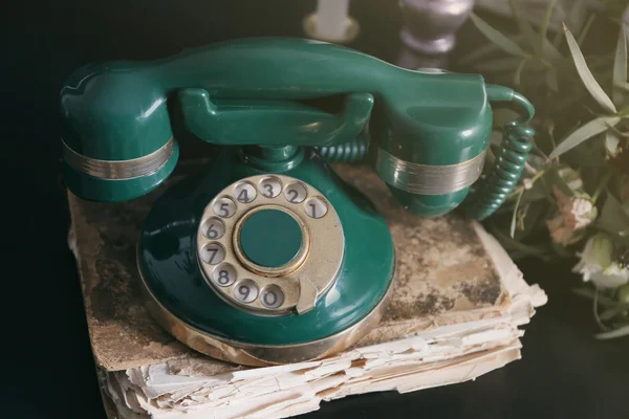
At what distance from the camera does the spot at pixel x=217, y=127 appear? It's 22.7 inches away.
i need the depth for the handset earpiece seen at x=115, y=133 It's roughly 22.0 inches from the lens.
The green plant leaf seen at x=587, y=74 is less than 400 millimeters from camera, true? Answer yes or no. no
